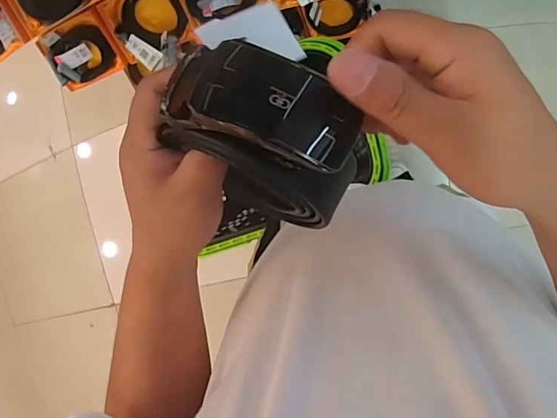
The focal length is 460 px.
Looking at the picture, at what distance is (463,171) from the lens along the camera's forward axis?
0.179 meters

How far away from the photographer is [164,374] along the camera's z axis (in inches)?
12.34

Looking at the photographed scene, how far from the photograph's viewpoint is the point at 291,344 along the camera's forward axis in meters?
0.246

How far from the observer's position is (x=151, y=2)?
0.773 metres

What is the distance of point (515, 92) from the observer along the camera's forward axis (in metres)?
0.169

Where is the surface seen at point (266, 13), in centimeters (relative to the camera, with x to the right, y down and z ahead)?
(-0.9, -12.9, 28.3)

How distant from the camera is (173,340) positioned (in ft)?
1.021

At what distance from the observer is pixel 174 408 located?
1.063ft

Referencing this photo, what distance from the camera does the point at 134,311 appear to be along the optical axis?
0.302 meters

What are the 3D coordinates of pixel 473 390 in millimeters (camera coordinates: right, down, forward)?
(90, 81, 185)

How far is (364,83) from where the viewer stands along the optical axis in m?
0.172
